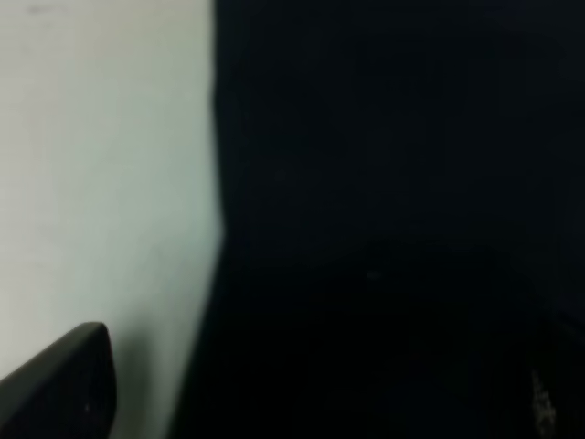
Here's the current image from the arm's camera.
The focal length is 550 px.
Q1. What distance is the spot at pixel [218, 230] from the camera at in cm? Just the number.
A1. 17.6

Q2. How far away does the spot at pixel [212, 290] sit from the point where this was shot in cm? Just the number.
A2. 17.3

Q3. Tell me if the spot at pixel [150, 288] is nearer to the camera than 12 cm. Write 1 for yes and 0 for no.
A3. 0

